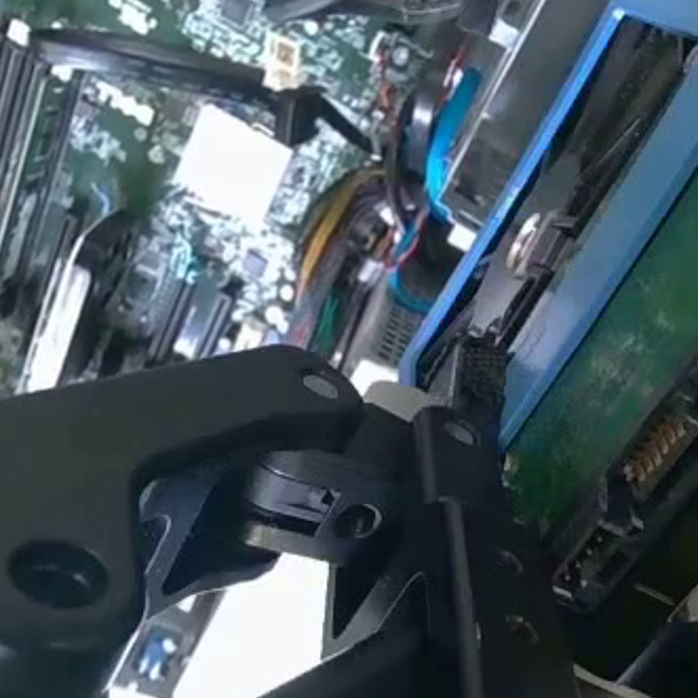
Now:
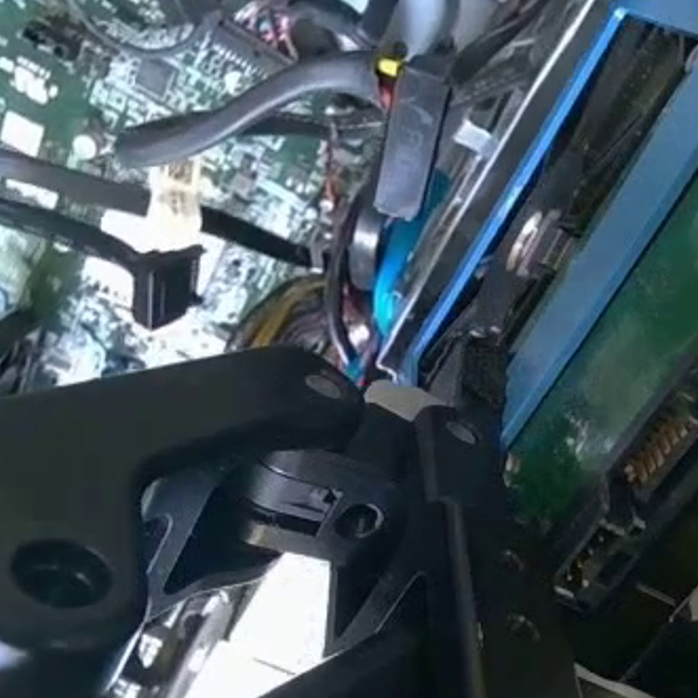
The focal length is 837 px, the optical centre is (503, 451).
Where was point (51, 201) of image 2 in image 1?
[149, 116]
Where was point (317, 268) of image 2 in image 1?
[376, 156]
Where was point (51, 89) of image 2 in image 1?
[151, 22]
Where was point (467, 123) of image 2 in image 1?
[499, 22]
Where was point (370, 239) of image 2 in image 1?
[425, 116]
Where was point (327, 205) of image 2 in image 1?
[378, 117]
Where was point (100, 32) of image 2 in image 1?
out of view
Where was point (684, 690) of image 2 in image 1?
on the gripper
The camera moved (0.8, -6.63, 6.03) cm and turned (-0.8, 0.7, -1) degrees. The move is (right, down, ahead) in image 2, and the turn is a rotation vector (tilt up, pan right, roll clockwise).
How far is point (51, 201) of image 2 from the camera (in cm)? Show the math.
In image 1: (149, 116)
Lens distortion: small
Corrected for the turn = (149, 116) rotated by (0.8, -0.7, 1) degrees = (141, 94)
Parallax in y = 94 − 201 = -107 px
Pixels from centre = 94 − 451 = -357 px
Depth = (focal length × move down − pixels from centre × move ahead) ÷ parallax = (837 × (-6.63) − (-357) × 6.03) ÷ (-107) = (-5549.31 − (-2152.71)) ÷ (-107) = -3396.6 ÷ (-107) = 31.7 cm
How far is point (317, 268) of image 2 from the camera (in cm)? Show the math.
In image 1: (376, 156)
Lens distortion: small
Corrected for the turn = (376, 156) rotated by (0.8, -0.7, 1) degrees = (370, 140)
Parallax in y = 140 − 268 = -128 px
Pixels from centre = 140 − 451 = -311 px
Depth = (focal length × move down − pixels from centre × move ahead) ÷ parallax = (837 × (-6.63) − (-311) × 6.03) ÷ (-128) = (-5549.31 − (-1875.33)) ÷ (-128) = -3673.98 ÷ (-128) = 28.7 cm
